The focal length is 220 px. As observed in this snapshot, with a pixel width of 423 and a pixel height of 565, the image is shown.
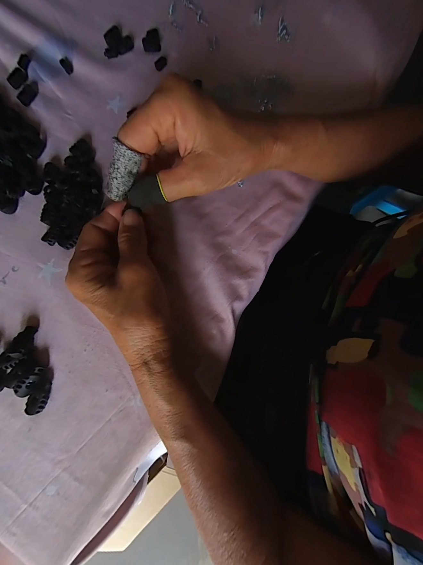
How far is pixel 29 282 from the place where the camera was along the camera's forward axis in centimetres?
22.8

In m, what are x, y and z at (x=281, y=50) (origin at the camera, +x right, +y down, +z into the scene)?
(0.091, -0.300, 0.289)

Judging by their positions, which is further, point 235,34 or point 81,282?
point 235,34

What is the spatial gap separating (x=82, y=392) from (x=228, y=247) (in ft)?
0.65

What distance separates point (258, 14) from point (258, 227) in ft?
0.98

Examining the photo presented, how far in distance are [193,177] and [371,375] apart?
0.17 meters

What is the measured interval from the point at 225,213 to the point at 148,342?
6.29 inches

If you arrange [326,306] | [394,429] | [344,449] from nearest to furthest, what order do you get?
[394,429] → [344,449] → [326,306]

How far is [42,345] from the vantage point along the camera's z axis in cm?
21.7

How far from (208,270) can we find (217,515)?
0.631ft

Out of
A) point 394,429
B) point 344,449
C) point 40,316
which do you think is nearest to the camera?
point 394,429

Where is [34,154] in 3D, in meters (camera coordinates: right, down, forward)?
(-0.199, -0.144, 0.251)

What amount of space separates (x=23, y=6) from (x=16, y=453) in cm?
51.7

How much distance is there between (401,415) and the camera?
0.11m

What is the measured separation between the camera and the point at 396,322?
131mm

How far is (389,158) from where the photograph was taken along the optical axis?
0.717 ft

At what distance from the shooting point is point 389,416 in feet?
0.37

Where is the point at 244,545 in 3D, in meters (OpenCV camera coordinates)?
(0.023, 0.185, 0.157)

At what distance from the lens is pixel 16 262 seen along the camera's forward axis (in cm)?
23.1

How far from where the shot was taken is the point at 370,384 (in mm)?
127

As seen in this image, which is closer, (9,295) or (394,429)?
(394,429)

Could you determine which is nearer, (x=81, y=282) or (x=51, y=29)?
(x=81, y=282)

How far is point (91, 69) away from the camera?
275 millimetres
